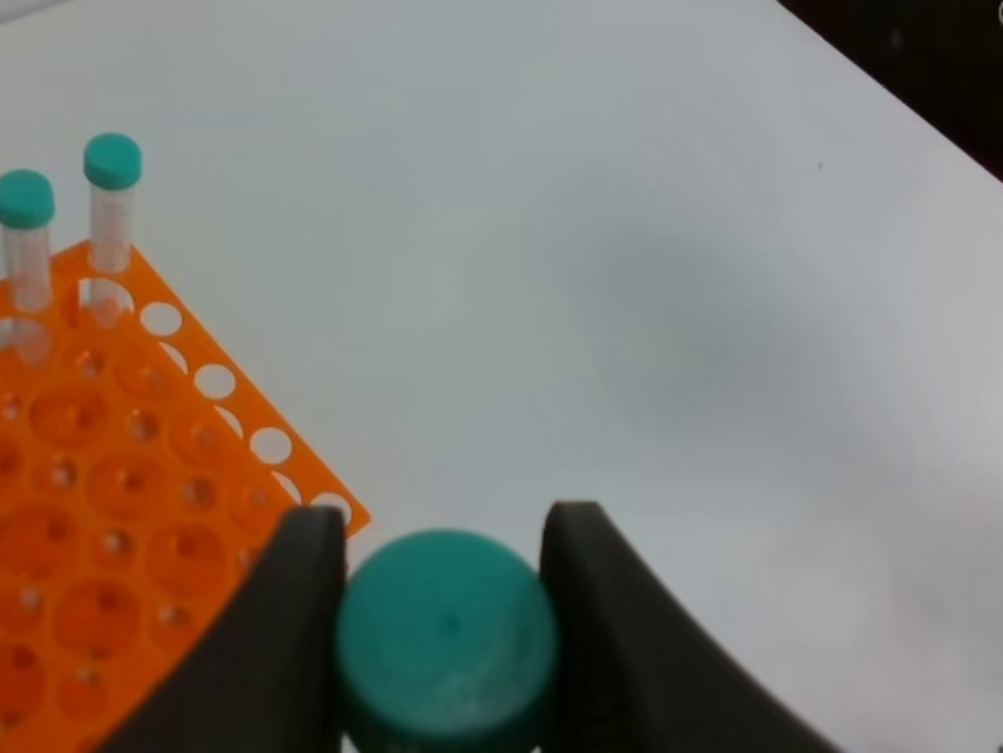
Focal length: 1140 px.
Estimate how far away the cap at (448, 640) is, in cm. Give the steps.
Actual size ≈ 2.1 cm
Opposite edges: (335, 640), (559, 640)
Apparent size = 559 - 335 = 224 px
Distance = focal length · actual size / apparent size = 1140 · 2.1 / 224 = 10.7 cm
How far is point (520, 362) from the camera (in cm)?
52.6
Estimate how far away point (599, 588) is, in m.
0.100
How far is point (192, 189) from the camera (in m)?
0.546
